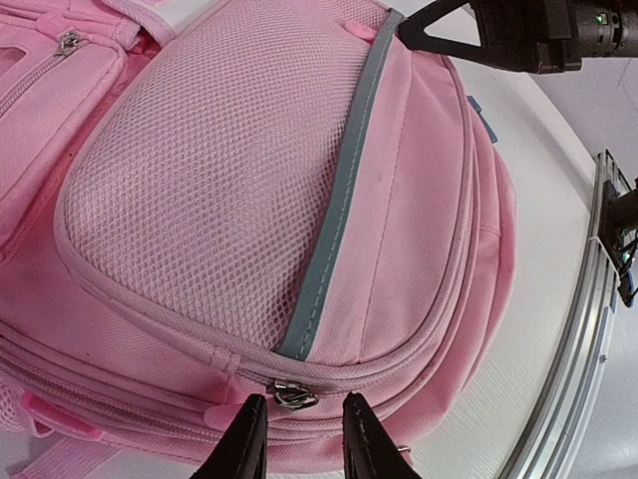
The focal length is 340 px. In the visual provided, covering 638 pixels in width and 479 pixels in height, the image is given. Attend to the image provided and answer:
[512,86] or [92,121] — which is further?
[512,86]

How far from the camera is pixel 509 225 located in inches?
6.90

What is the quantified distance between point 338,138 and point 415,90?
2.71 inches

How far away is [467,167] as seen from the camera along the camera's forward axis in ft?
0.494

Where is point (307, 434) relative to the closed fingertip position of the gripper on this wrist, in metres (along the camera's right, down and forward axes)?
(-0.001, 0.020, 0.013)

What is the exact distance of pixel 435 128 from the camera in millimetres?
159

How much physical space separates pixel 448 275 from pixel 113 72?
0.157 metres

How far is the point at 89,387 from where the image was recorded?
0.098 meters

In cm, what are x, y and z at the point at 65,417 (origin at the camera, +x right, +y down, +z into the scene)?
(-10.0, 7.5, 9.9)

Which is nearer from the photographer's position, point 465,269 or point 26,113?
point 26,113

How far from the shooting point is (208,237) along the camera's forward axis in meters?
0.098

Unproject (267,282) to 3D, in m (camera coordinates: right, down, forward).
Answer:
(-0.013, 0.015, 0.101)

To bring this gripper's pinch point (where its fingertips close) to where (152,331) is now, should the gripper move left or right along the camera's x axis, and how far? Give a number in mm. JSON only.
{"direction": "left", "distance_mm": 46}

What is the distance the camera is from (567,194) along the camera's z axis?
408 mm

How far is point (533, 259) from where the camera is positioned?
1.054ft

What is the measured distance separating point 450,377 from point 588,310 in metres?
0.339

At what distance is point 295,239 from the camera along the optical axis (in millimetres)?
109

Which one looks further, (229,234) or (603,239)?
(603,239)

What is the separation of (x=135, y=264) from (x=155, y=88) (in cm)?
6.4

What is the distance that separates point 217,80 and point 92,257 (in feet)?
0.253

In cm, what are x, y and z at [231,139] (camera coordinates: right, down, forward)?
(-2.7, -3.2, 11.0)

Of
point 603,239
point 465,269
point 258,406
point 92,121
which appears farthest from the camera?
point 603,239

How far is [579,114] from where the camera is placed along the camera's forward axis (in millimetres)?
512

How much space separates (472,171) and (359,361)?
0.354 ft

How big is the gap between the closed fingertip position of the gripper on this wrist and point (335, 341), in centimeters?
2.1

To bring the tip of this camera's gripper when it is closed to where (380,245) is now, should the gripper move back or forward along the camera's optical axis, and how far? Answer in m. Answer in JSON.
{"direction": "forward", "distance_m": 0.028}

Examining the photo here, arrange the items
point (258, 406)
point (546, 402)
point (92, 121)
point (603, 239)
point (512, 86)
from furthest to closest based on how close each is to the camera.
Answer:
point (512, 86) > point (603, 239) > point (546, 402) > point (92, 121) > point (258, 406)
